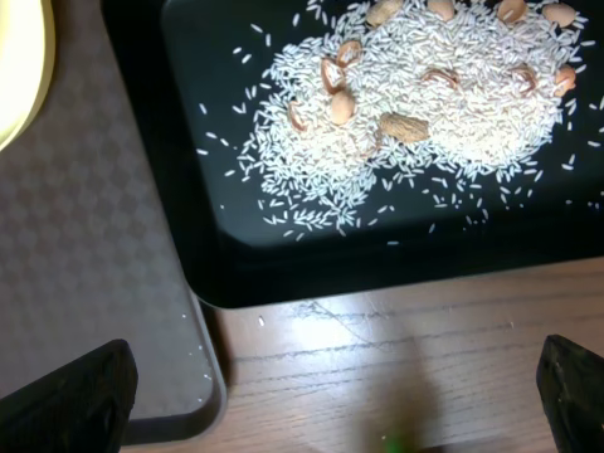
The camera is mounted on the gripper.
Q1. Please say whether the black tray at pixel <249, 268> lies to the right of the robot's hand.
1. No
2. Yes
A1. 1. No

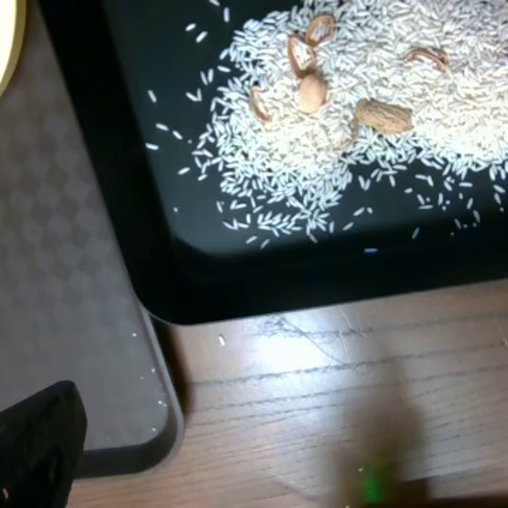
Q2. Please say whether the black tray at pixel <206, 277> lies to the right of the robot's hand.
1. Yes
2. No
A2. 2. No

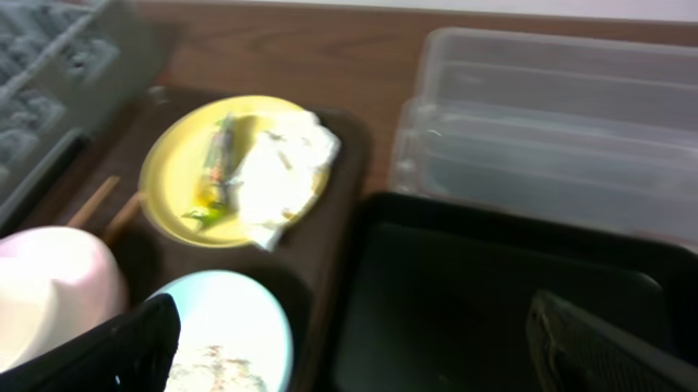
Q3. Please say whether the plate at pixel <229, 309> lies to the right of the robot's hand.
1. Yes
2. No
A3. 2. No

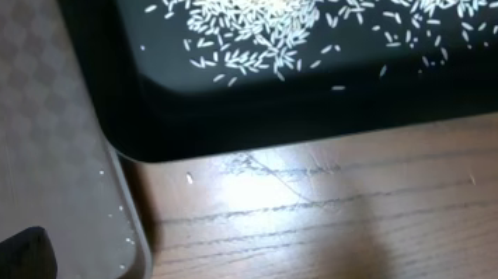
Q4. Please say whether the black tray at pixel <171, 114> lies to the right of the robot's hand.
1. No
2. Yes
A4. 1. No

